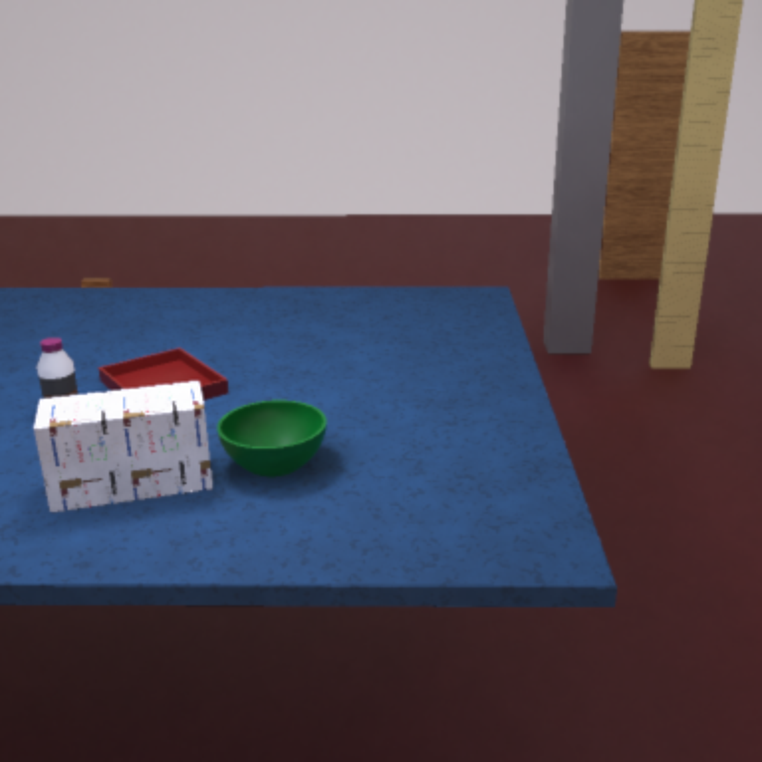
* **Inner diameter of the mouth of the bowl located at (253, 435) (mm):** 139 mm
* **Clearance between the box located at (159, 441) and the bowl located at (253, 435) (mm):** 16 mm
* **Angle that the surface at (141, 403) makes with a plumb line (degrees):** 90°
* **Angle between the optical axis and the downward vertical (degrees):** 66°
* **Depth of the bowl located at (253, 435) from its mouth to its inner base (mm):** 58 mm
